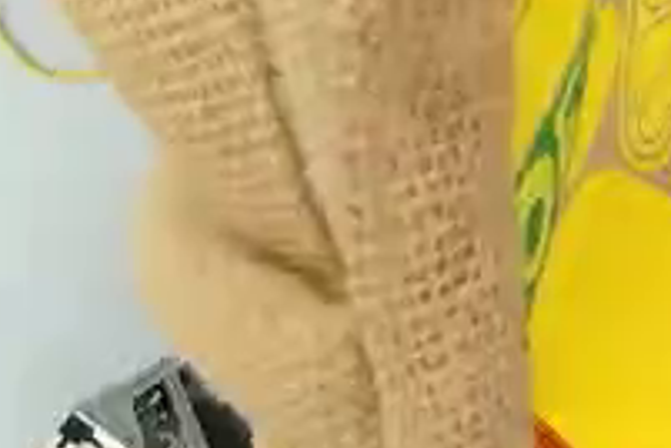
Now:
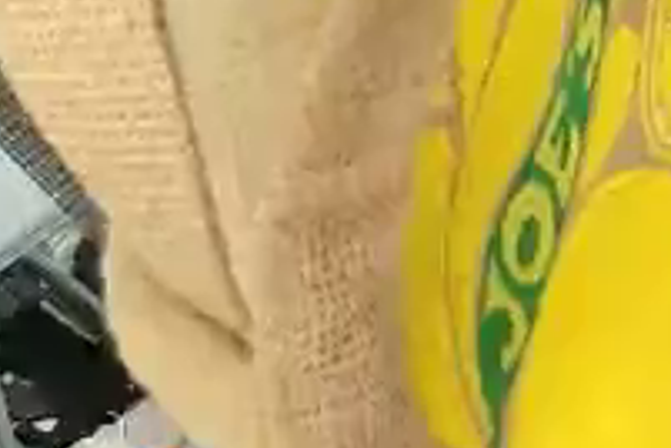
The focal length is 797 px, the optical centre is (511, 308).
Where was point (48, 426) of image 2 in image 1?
out of view
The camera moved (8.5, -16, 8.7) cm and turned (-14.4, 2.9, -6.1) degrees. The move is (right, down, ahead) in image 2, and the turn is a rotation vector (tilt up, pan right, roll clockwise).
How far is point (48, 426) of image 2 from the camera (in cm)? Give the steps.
Same point in image 1: out of view, so can't triangulate
Depth ≈ 70.4 cm
